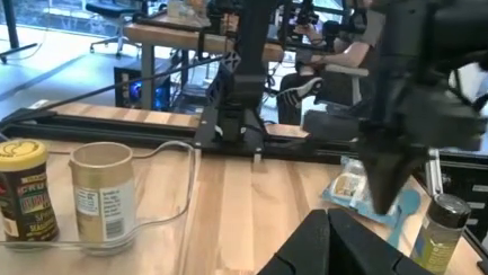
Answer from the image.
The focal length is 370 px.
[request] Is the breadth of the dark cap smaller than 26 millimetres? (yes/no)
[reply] No
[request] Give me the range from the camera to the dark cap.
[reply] About 411 millimetres
